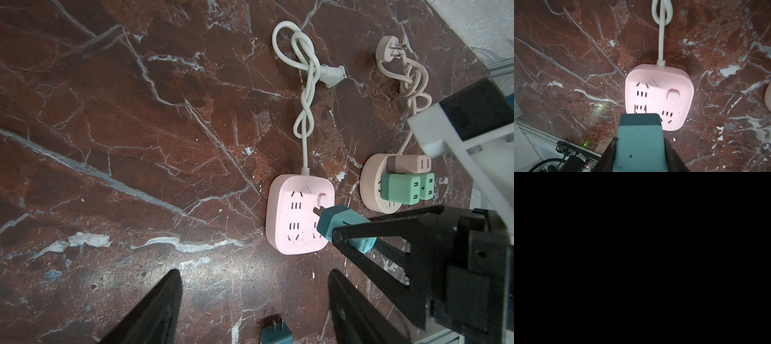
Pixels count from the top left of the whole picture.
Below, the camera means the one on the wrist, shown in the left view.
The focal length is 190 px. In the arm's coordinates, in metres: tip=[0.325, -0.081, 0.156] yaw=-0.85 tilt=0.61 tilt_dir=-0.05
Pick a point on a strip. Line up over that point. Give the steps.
Strip: at (292, 214)
Going straight down, the gripper lands at: (198, 213)
Offset right in the picture ≈ 0.112 m
Offset up in the picture ≈ -0.007 m
Picture right, in the arm's axes = (cos(yaw), sin(yaw)) = (cos(-0.85), sin(-0.85)) = (0.660, -0.751)
Picture up, in the arm's axes = (-sin(yaw), cos(yaw)) = (0.751, 0.660)
Move = offset right · picture right + offset up · picture up = 0.112 · (0.660, -0.751) + (-0.007) · (0.751, 0.660) = (0.069, -0.089) m
New position = tip + move = (0.325, -0.081) + (0.069, -0.089) = (0.394, -0.170) m
Length of the move = √(0.069² + (-0.089)²) = 0.113 m
Lined up before moving (within 0.02 m)? 0.113 ≥ 0.02, so no
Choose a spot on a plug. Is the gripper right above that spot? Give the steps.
Plug: at (339, 224)
Going straight down, the gripper lands at: (198, 213)
Offset right in the picture ≈ 0.116 m
Offset up in the picture ≈ -0.002 m
Picture right, in the arm's axes = (cos(yaw), sin(yaw)) = (cos(-0.85), sin(-0.85)) = (0.660, -0.751)
Picture up, in the arm's axes = (-sin(yaw), cos(yaw)) = (0.751, 0.660)
Move = offset right · picture right + offset up · picture up = 0.116 · (0.660, -0.751) + (-0.002) · (0.751, 0.660) = (0.075, -0.088) m
New position = tip + move = (0.325, -0.081) + (0.075, -0.088) = (0.400, -0.169) m
Length of the move = √(0.075² + (-0.088)²) = 0.116 m
Lined up (within 0.02 m)? 0.116 ≥ 0.02, so no
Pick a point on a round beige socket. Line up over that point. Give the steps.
Round beige socket: at (372, 184)
Going straight down, the gripper lands at: (198, 213)
Offset right in the picture ≈ 0.282 m
Offset up in the picture ≈ 0.020 m
Picture right, in the arm's axes = (cos(yaw), sin(yaw)) = (cos(-0.85), sin(-0.85)) = (0.660, -0.751)
Picture up, in the arm's axes = (-sin(yaw), cos(yaw)) = (0.751, 0.660)
Move = offset right · picture right + offset up · picture up = 0.282 · (0.660, -0.751) + 0.020 · (0.751, 0.660) = (0.201, -0.199) m
New position = tip + move = (0.325, -0.081) + (0.201, -0.199) = (0.526, -0.280) m
Length of the move = √(0.201² + (-0.199)²) = 0.283 m
Lined up before moving (within 0.02 m)? 0.283 ≥ 0.02, so no
